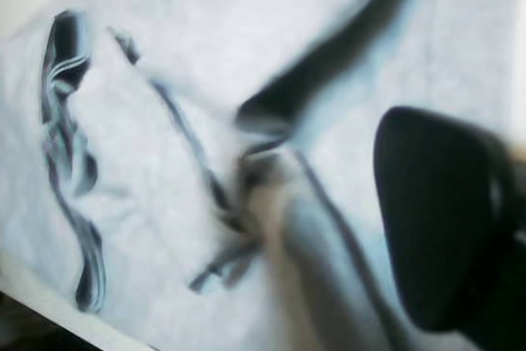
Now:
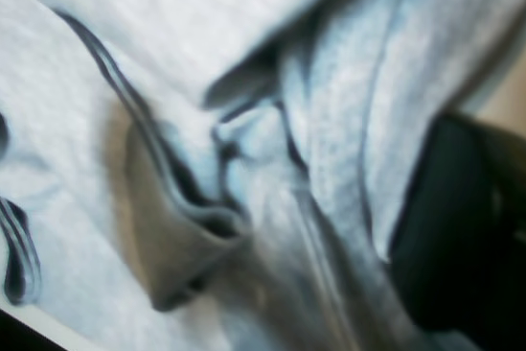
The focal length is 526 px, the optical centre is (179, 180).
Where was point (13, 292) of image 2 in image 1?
[82, 303]
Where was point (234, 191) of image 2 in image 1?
[254, 207]
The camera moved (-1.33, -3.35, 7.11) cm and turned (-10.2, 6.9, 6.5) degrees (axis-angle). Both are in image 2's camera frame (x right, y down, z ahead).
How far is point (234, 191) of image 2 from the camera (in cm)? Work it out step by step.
Match in image 1: (254, 207)
Lens distortion: small
Without the rotation = (254, 207) rotated by (10.2, -6.9, -6.5) degrees = (188, 108)
Shift in y = 108 − 191 = -83 px
Pixels from centre = 108 − 180 = -72 px
Depth = (focal length × move down − pixels from centre × move ahead) ÷ shift = (526 × (-3.35) − (-72) × 7.11) ÷ (-83) = (-1762.1 − (-511.92)) ÷ (-83) = -1250.18 ÷ (-83) = 15.1 cm
